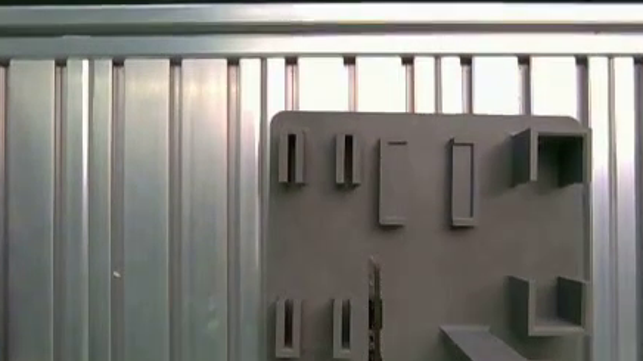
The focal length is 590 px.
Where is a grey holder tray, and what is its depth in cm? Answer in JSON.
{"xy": [466, 205], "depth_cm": 38.0}
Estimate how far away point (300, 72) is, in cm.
39.8
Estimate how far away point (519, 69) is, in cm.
40.2
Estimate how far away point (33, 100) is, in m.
0.396
